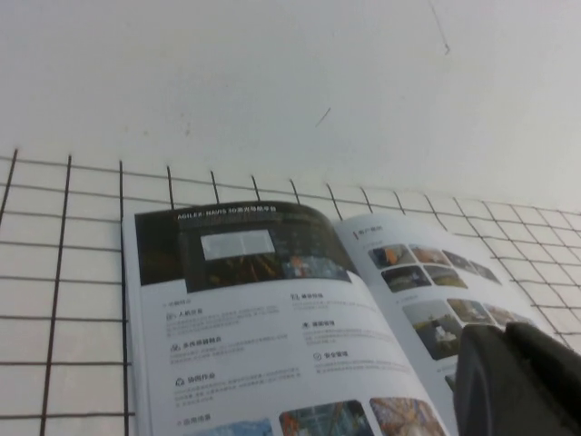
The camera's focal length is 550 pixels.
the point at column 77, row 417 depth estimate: 34 centimeters
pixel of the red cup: can't see any red cup
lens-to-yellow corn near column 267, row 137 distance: not in the image
